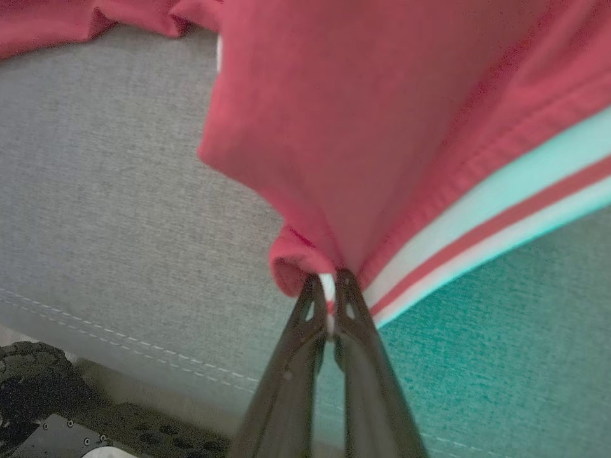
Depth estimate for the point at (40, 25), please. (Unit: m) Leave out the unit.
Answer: 0.158
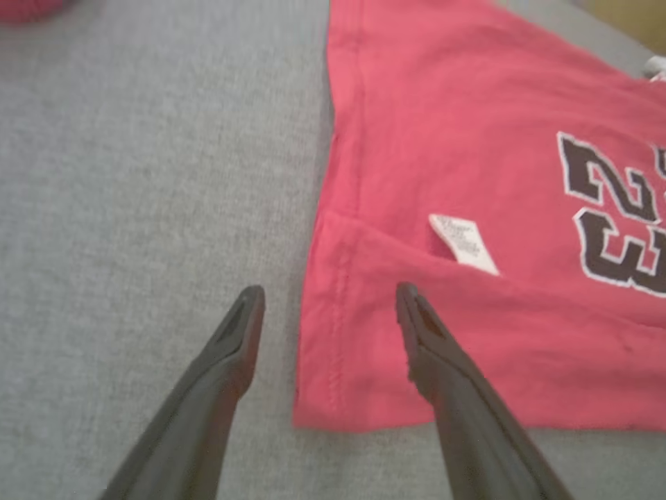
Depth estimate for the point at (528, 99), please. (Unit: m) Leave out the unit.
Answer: 0.203
